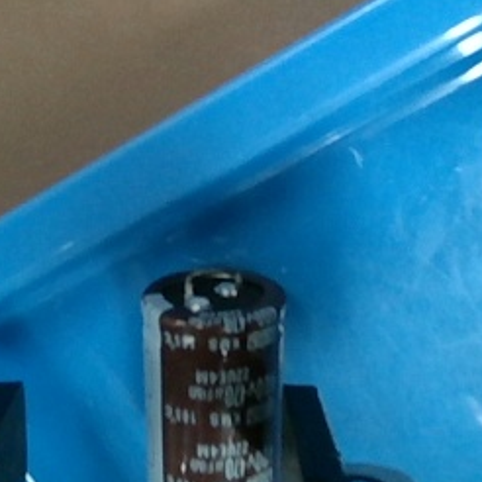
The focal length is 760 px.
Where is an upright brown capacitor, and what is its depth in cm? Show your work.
Position in the image: (220, 398)
Edge pixels: (145, 396), (281, 396)
Size in the image = 281 − 145 = 136 px
Real size ≈ 2.7 cm
Depth = focal length × real size ÷ size in the image = 760 × 2.7 ÷ 136 = 15.1 cm
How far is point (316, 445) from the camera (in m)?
0.133
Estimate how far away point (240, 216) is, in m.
0.169
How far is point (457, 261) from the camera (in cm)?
16.4
